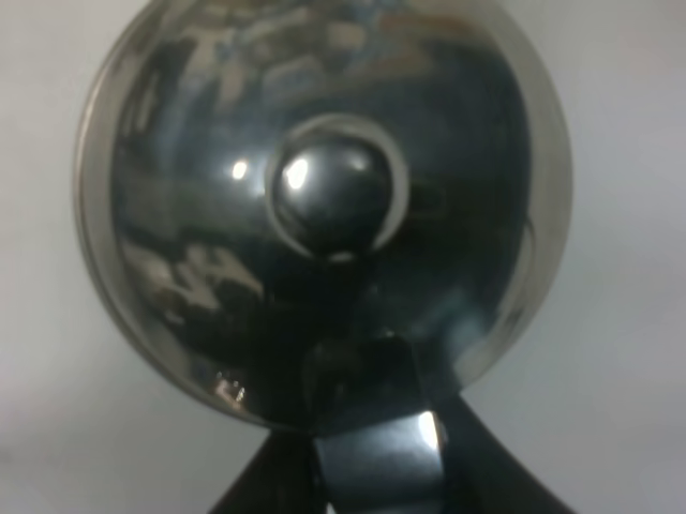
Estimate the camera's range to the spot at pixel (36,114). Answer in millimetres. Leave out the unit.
176
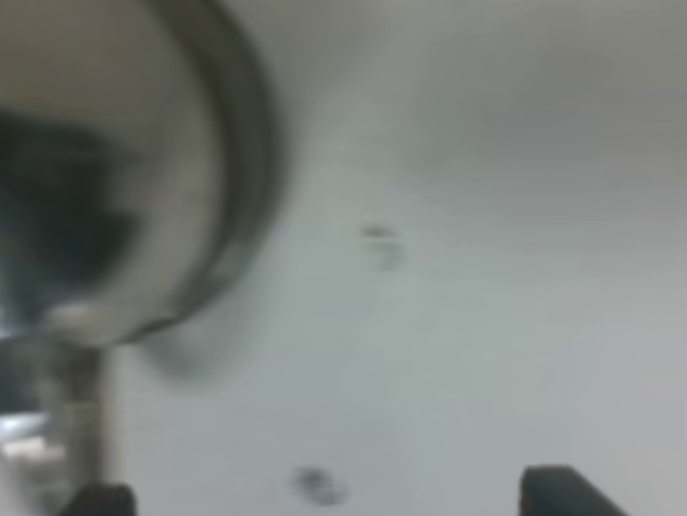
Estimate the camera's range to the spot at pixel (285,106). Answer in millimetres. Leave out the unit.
240
